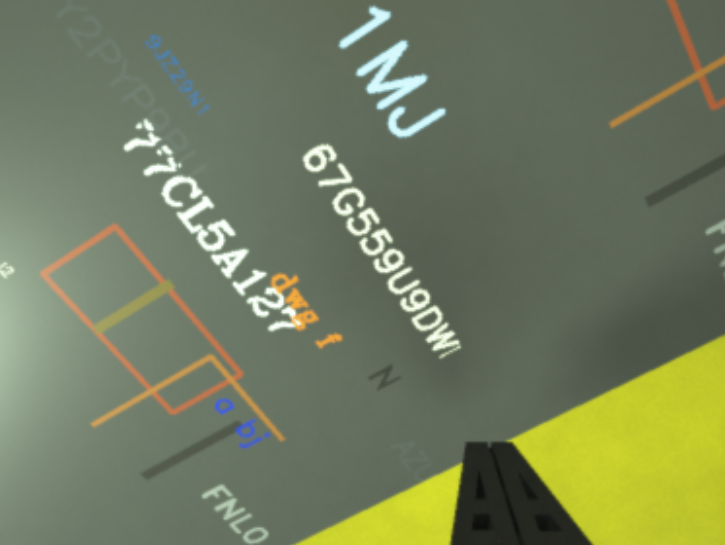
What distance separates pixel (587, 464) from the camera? 15.2 centimeters
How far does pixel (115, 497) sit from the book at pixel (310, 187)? 8.3 centimeters
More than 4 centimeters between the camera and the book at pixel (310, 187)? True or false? true
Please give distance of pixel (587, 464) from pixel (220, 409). 9.2 centimeters
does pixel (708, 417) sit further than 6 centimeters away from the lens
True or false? true
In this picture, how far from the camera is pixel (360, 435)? 12.7 centimeters
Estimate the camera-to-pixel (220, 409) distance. 12.3 centimeters
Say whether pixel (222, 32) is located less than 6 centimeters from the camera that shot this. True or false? false
